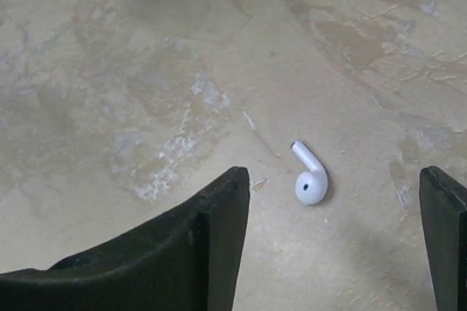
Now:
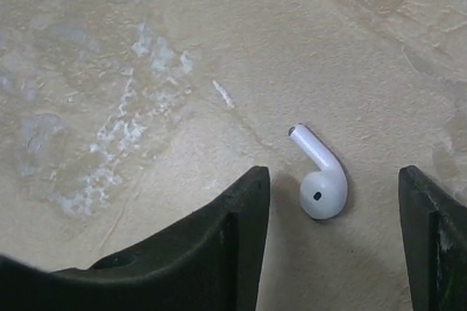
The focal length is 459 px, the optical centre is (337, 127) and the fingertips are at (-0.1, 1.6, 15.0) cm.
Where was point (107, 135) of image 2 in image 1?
[171, 146]
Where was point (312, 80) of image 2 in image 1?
[309, 112]
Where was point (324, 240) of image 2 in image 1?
[310, 219]
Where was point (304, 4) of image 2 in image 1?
[307, 60]
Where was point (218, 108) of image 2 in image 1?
[245, 130]
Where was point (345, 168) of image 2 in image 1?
[328, 171]
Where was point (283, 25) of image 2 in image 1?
[292, 74]
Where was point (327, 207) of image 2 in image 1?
[312, 197]
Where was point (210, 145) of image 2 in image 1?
[238, 154]
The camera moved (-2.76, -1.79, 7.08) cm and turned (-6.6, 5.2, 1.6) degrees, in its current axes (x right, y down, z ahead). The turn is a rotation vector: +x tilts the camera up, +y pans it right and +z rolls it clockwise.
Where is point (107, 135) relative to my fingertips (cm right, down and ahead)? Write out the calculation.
In image 1: (171, 146)
Lens distortion: small
With the camera's turn undone = (171, 146) rotated by (6.6, -5.2, -1.6) degrees = (122, 98)
Disparity in y = 98 - 135 = -37 px
Pixels from centre = 98 - 127 = -29 px
Depth = (focal length · move down - pixels from centre · move ahead) / disparity = (459 · (-1.79) - (-29) · 7.08) / (-37) = (-821.61 - (-205.32)) / (-37) = -616.29 / (-37) = 16.7 cm
Right of the camera = (x - centre x) · depth / focal length = (107 - 337) · 16.7 / 459 = -8.4 cm
Down from the camera = (y - centre y) · depth / focal length = (135 - 127) · 16.7 / 459 = 0.3 cm
Offset = (right, down, depth) - fingertips = (-8.4, 0.3, 16.7) - (-0.1, 1.6, 15.0) = (-8.3, -1.3, 1.7) cm
Would closing now pinch that exact spot? no
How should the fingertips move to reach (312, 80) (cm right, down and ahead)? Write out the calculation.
In image 1: (309, 112)
Lens distortion: small
With the camera's turn undone = (309, 112) rotated by (6.6, -5.2, -1.6) degrees = (265, 60)
Disparity in x = 265 - 312 = -47 px
Pixels from centre = 265 - 337 = -72 px
Depth = (focal length · move right - pixels from centre · move ahead) / disparity = (459 · (-2.76) - (-72) · 7.08) / (-47) = (-1266.84 - (-509.76)) / (-47) = -757.08 / (-47) = 16.1 cm
Right of the camera = (x - centre x) · depth / focal length = (312 - 337) · 16.1 / 459 = -0.9 cm
Down from the camera = (y - centre y) · depth / focal length = (80 - 127) · 16.1 / 459 = -1.6 cm
Offset = (right, down, depth) - fingertips = (-0.9, -1.6, 16.1) - (-0.1, 1.6, 15.0) = (-0.8, -3.2, 1.1) cm
Would closing now pinch that exact spot? no
